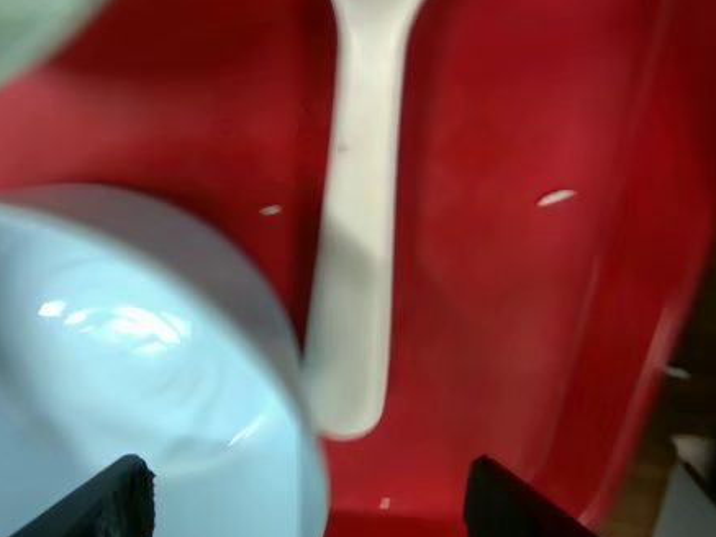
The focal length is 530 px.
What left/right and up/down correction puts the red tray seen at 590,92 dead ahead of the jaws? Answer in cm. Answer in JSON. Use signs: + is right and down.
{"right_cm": 6.1, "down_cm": -6.2}
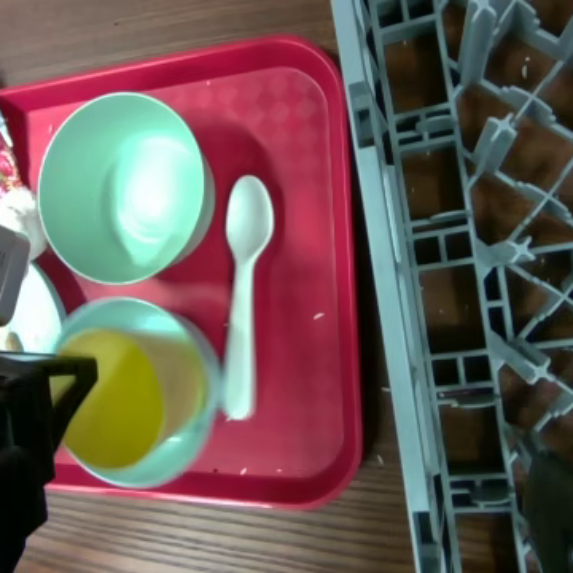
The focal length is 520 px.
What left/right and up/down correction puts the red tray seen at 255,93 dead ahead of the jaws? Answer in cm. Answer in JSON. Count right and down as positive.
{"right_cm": -1.8, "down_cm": -4.5}
